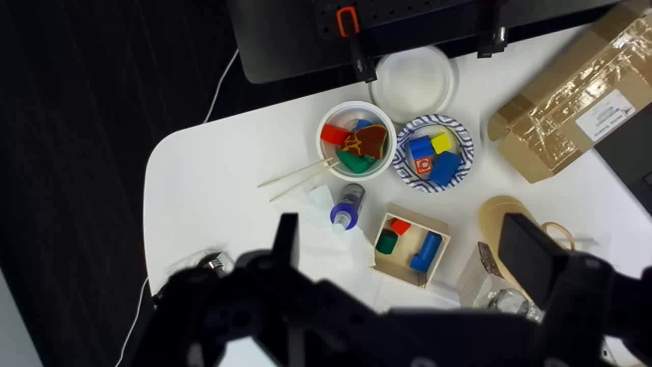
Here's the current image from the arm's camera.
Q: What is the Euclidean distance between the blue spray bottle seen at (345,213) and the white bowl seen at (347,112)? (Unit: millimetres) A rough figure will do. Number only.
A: 202
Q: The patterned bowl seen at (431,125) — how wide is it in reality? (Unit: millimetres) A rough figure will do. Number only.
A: 142
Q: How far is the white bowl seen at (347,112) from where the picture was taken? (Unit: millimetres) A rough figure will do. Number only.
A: 727
